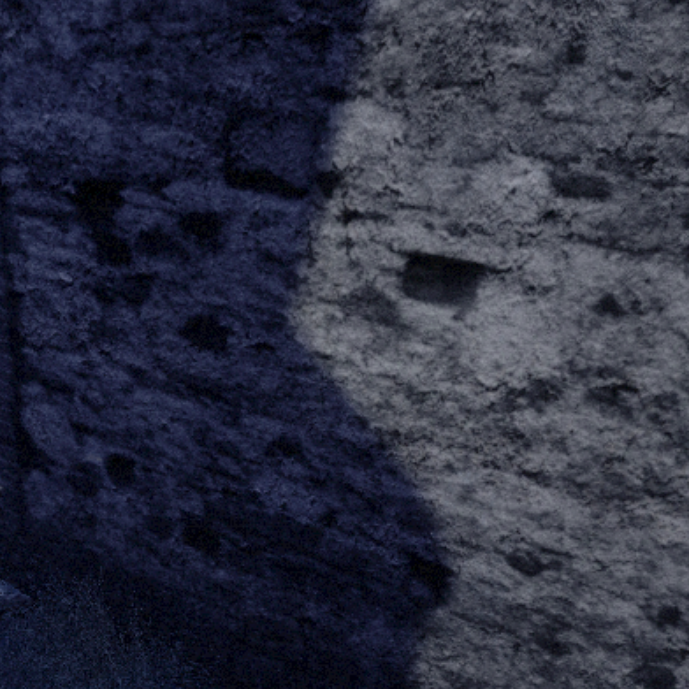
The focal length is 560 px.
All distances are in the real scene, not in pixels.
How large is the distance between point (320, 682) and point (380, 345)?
5.51 ft

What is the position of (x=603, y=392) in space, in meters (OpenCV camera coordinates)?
(0.81, 0.15, 1.77)

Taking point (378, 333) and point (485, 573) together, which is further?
point (485, 573)

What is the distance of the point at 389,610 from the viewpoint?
2.38 meters

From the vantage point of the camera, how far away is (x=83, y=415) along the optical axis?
2632 mm

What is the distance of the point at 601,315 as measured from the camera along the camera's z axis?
169 centimetres

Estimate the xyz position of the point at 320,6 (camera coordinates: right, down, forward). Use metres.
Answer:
(-0.07, -1.05, 1.66)

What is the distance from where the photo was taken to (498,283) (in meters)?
1.77

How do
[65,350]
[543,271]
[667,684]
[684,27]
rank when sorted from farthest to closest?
[65,350] → [667,684] → [543,271] → [684,27]

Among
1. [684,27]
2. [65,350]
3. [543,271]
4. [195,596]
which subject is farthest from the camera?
[195,596]

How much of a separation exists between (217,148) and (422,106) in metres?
0.75

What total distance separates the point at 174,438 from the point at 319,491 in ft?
2.24

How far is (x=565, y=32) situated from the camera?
57.9 inches

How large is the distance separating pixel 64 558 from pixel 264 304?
195 centimetres

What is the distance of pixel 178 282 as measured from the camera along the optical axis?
86.4 inches

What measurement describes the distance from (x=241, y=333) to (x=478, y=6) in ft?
4.46

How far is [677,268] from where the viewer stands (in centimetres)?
158

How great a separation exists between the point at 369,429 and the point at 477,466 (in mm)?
403

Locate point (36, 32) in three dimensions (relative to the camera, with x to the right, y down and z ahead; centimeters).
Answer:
(-116, -118, 204)

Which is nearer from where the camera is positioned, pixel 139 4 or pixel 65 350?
pixel 139 4

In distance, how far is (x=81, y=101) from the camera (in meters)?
2.07

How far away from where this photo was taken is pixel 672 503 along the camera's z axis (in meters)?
1.82
